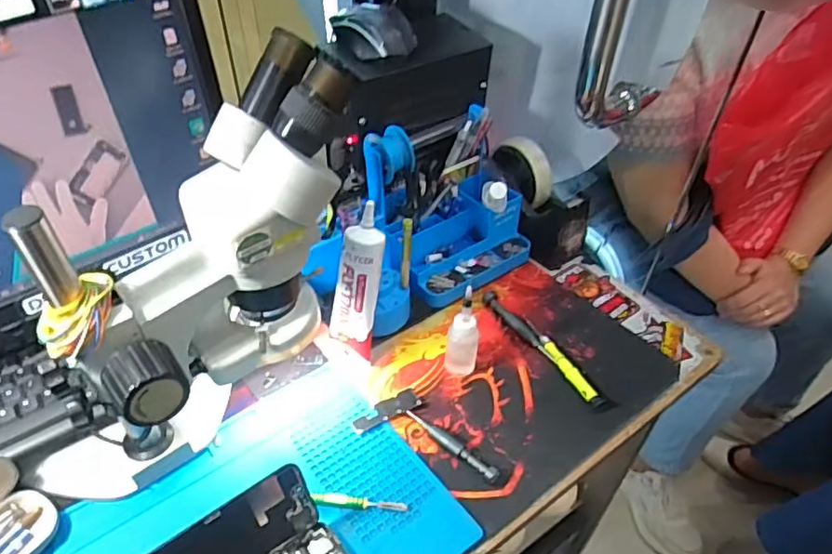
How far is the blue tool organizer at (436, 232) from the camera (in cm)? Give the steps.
Opposite edges: (322, 305), (521, 195)
Actual span across the line of sight ≈ 24.8 cm
Span in pixels = √((521 - 322)² + (305 - 195)²) = 227 px
Focal length ≈ 590 px
Depth = focal length × actual span / span in pixels = 590 × 24.8 / 227 = 64.5 cm
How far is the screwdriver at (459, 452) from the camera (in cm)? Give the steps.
Opposite edges: (408, 411), (499, 480)
Actual span across the line of sight ≈ 10.5 cm
Span in pixels = √((499 - 408)² + (480 - 411)²) = 114 px
Depth = focal length × actual span / span in pixels = 590 × 10.5 / 114 = 54.3 cm
